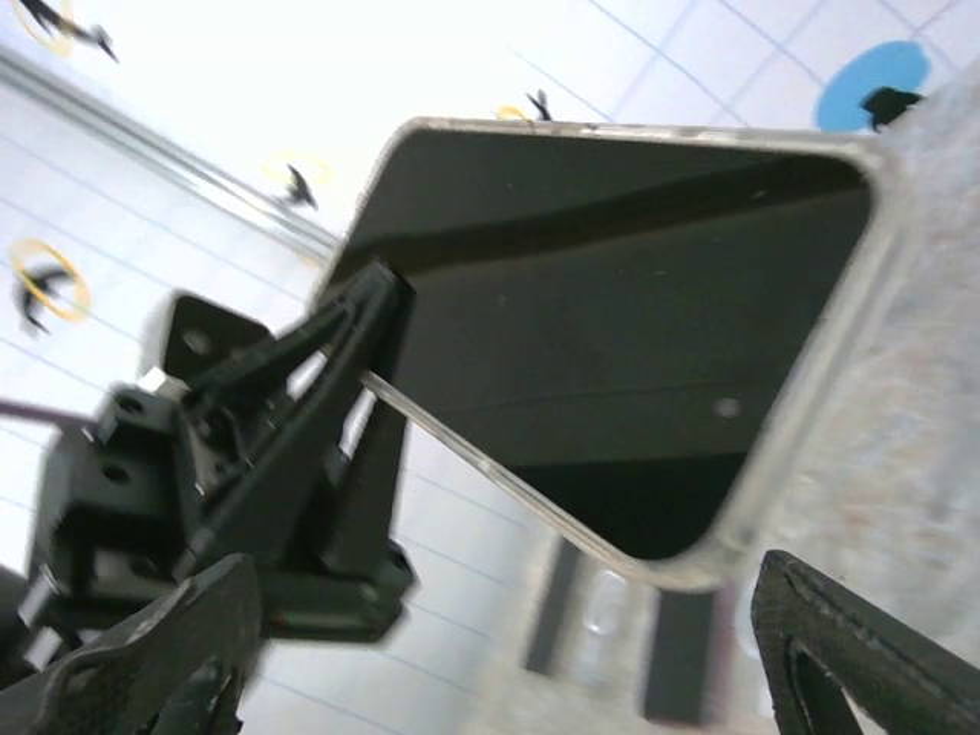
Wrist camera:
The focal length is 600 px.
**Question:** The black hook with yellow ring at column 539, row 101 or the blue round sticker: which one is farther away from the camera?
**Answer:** The farther one is the black hook with yellow ring.

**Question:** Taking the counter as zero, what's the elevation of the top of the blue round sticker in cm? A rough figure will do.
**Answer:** Its top is 5 centimetres up.

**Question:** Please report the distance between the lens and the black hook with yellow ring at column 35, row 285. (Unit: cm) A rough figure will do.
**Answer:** 71 centimetres or so.

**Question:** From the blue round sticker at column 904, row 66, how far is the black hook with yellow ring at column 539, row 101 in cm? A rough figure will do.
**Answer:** Roughly 31 centimetres.

